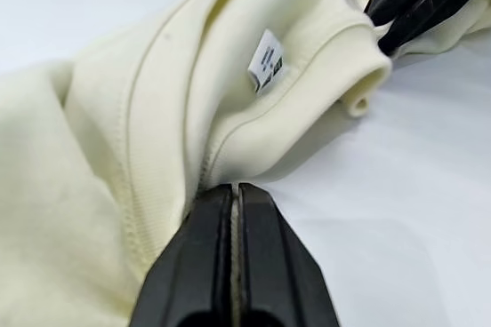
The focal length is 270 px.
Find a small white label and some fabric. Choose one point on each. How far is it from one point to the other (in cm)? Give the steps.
Small white label: pixel (266, 66), depth ≈ 9.8 cm
Fabric: pixel (70, 215), depth ≈ 7.6 cm
Difference across the image ≈ 7.6 cm
Depth difference = 9.8 − 7.6 = 2.2 cm
Total distance = √(difference across the image² + depth difference²) = √(7.6² + 2.2²) = 7.9 cm
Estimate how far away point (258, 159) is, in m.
0.093
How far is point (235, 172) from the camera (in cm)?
9.3
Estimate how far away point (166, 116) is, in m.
0.079
